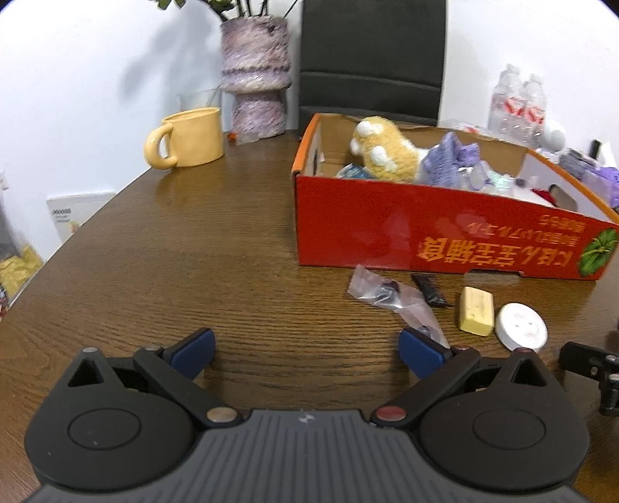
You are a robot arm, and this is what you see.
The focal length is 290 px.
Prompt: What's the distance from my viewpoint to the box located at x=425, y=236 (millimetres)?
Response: 182mm

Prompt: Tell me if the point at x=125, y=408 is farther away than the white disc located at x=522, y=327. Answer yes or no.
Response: No

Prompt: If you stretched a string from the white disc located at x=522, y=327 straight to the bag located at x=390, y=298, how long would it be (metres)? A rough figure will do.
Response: 0.09m

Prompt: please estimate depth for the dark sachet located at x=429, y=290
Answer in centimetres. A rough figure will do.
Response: 18cm

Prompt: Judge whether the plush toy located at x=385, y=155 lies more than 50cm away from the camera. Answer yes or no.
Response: No

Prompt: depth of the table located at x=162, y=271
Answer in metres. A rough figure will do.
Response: 0.20m

